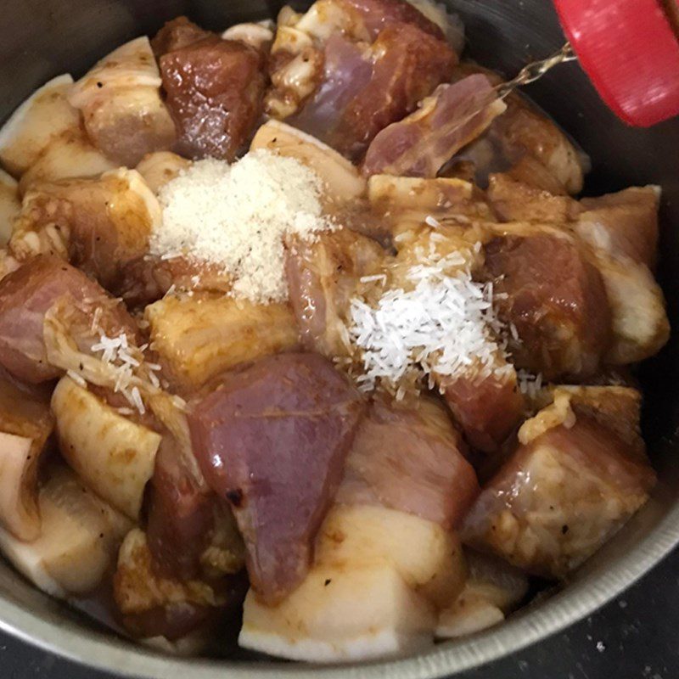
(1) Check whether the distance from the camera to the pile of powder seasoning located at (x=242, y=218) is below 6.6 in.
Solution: No.
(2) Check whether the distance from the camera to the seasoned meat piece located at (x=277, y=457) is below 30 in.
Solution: Yes.
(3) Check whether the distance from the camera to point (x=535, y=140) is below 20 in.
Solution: Yes.
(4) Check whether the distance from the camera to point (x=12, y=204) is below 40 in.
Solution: Yes.
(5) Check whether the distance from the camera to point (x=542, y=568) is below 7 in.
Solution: No.
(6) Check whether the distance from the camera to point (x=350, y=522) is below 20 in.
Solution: Yes.
